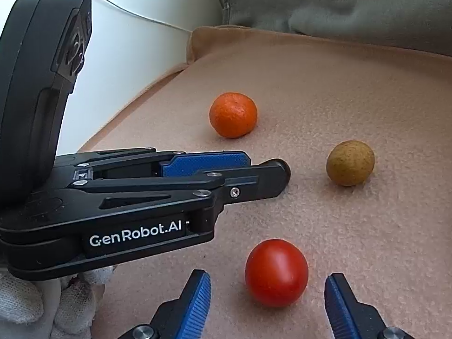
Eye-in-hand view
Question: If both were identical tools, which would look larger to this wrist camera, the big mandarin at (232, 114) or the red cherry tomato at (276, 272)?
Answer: The red cherry tomato

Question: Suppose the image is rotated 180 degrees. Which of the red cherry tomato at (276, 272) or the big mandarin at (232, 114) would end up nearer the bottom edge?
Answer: The big mandarin

